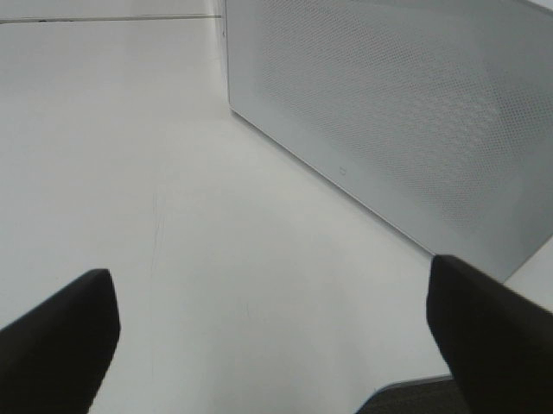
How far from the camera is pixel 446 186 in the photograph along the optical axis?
1.150ft

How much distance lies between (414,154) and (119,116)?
1.168 ft

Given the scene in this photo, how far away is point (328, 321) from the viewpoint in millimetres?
374

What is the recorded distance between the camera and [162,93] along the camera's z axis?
22.03 inches

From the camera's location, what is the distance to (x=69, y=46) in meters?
0.614

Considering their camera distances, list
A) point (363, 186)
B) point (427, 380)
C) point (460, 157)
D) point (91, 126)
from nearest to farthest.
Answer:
point (460, 157) → point (427, 380) → point (363, 186) → point (91, 126)

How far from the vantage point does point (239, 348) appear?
0.355 metres

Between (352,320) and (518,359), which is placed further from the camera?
(352,320)

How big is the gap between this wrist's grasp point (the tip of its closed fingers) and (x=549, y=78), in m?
0.225

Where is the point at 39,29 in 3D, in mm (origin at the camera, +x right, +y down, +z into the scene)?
(-349, -235, 637)

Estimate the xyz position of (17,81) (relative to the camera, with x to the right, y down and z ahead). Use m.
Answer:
(-0.334, -0.139, 0.559)

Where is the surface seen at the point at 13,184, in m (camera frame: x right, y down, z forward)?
(-0.275, -0.004, 0.452)

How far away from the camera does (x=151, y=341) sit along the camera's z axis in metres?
0.355

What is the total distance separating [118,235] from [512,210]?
0.344 meters

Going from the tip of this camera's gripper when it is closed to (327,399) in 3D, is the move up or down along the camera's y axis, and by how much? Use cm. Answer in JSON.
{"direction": "down", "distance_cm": 13.3}

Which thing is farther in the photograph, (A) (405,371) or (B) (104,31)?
(B) (104,31)

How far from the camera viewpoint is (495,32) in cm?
25.7

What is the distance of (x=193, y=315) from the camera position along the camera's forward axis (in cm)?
37.1

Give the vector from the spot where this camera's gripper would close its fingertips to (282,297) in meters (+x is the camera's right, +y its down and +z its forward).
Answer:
(0.007, 0.068, 0.265)

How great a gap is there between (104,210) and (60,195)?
0.170 feet

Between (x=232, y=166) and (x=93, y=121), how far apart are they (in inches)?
7.17

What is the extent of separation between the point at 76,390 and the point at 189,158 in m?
0.403

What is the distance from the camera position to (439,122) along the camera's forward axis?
32.1 centimetres

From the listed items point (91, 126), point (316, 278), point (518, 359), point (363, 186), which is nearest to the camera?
point (518, 359)

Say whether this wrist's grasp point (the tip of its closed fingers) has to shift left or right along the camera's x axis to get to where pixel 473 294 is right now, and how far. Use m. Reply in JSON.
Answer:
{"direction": "right", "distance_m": 0.045}

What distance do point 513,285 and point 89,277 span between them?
411 millimetres
